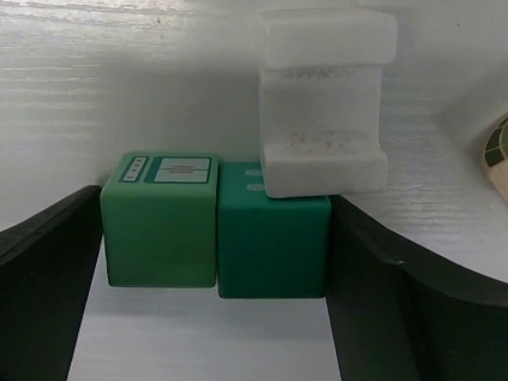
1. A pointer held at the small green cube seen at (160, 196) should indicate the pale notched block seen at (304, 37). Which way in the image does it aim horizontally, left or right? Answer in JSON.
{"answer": "right"}
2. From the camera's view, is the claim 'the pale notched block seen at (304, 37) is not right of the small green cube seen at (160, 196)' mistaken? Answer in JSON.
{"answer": "yes"}
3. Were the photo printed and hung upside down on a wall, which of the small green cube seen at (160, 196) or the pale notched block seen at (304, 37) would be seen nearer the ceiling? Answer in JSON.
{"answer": "the small green cube"}
